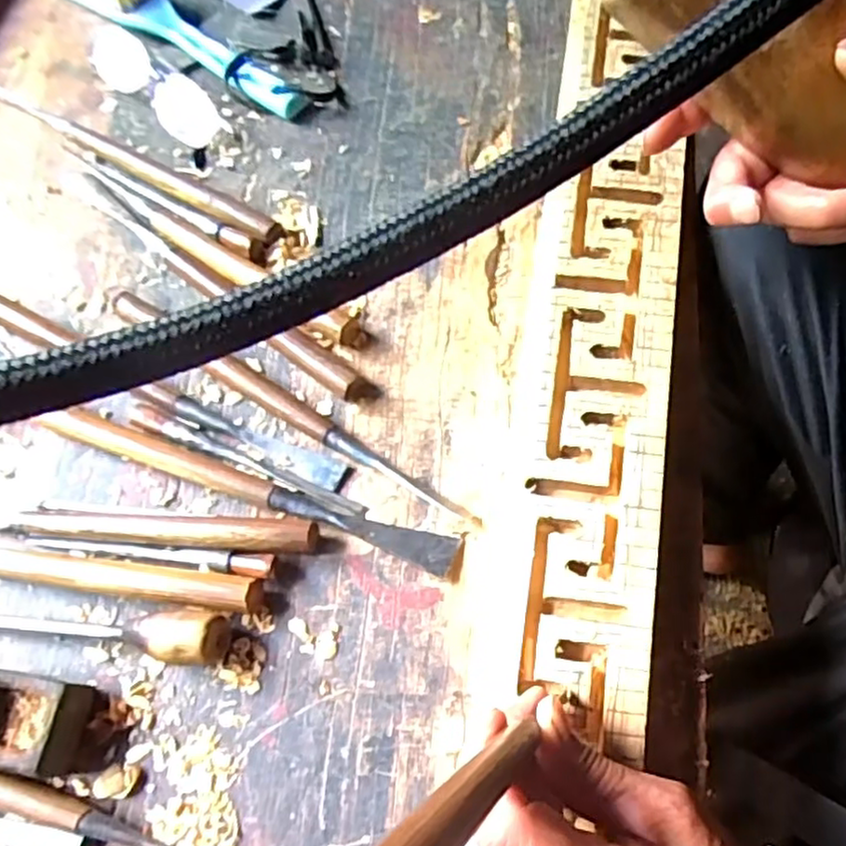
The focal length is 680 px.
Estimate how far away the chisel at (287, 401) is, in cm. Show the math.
Endpoints: (112, 297), (479, 526)
True size ~ 25.1 cm
Apparent size = sqrt((479 - 112)**2 + (526 - 297)**2) = 433 px
Depth = focal length * true size / apparent size = 680 * 25.1 / 433 = 39.4 cm
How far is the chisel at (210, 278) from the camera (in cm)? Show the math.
Endpoints: (88, 168), (360, 402)
True size ~ 22.3 cm
Apparent size = sqrt((360 - 88)**2 + (402 - 168)**2) = 359 px
Depth = focal length * true size / apparent size = 680 * 22.3 / 359 = 42.2 cm
